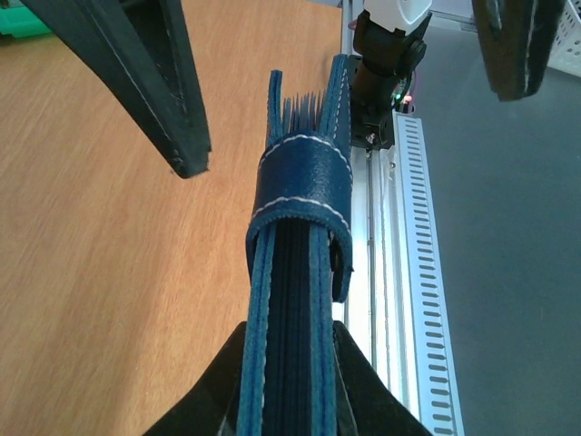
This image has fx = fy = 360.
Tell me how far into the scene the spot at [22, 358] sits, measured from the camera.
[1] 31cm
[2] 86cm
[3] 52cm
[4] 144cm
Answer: 1
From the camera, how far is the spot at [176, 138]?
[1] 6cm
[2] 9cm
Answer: 2
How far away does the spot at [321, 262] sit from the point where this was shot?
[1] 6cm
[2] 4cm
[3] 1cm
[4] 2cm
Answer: 1
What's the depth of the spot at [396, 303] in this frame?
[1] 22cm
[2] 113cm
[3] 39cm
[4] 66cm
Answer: 3
